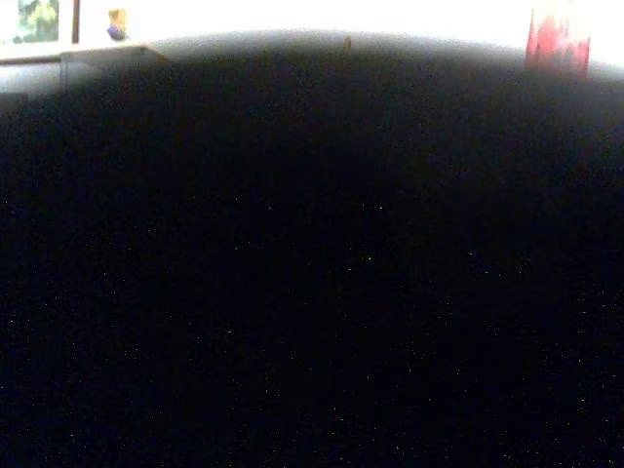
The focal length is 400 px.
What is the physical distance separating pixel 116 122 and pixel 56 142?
22mm

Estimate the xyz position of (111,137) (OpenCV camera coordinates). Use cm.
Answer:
(-5.5, -2.5, 10.6)

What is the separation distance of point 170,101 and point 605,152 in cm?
12.1

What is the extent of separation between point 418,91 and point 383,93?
11 millimetres

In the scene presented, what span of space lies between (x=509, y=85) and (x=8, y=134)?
182 millimetres

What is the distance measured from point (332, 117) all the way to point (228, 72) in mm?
44

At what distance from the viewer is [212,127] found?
131 mm

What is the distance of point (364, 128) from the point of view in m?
0.115

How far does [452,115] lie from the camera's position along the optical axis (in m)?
0.113

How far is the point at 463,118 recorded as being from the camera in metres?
0.112

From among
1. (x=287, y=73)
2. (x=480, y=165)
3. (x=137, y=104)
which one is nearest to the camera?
(x=137, y=104)

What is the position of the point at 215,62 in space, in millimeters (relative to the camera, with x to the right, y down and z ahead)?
(-37, -65, 151)

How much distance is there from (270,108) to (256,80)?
0.013m

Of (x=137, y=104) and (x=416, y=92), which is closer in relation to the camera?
(x=137, y=104)

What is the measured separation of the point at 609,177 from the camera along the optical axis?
0.332ft

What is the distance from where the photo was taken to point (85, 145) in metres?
0.099

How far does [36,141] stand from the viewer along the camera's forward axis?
0.075 meters

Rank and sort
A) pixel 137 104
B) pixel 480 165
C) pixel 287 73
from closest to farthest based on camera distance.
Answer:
1. pixel 137 104
2. pixel 480 165
3. pixel 287 73

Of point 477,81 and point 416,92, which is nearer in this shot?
point 416,92

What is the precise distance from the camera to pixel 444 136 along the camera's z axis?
0.364ft

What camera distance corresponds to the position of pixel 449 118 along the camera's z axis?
0.112 metres

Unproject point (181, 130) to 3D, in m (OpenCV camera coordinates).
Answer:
(-0.043, -0.033, 0.129)
